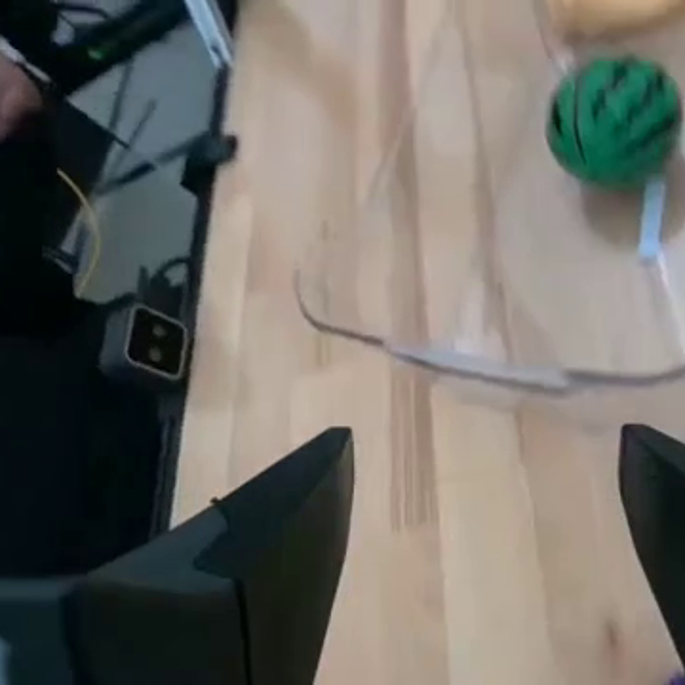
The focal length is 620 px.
Seen from the camera, the green ball lies at a depth of 27.5 cm.
Measured across, the green ball comes to 5.8 cm.
